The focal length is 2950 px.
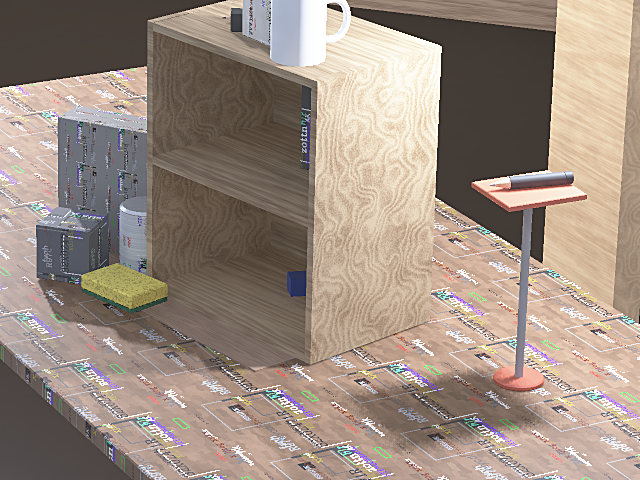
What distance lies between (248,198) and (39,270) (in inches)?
16.12

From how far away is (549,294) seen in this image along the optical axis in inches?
170.23

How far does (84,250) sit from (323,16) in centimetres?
56.8

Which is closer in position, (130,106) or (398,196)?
(398,196)

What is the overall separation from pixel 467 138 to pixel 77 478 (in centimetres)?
198.9

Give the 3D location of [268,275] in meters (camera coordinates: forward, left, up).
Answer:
(4.327, 0.075, -0.052)

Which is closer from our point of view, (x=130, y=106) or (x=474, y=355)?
(x=474, y=355)

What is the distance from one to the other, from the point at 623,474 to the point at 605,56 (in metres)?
1.965

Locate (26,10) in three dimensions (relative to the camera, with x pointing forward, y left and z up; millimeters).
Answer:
(7771, 773, 604)

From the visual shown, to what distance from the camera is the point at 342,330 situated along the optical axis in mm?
4090

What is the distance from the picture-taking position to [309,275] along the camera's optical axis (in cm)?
401.9

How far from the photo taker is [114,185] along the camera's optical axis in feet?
14.383

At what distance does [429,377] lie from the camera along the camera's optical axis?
4.039 metres

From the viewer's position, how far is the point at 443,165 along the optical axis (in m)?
6.754

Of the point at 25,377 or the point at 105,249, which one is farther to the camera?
the point at 105,249

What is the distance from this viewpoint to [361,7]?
25.804 ft

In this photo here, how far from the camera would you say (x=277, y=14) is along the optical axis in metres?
3.956
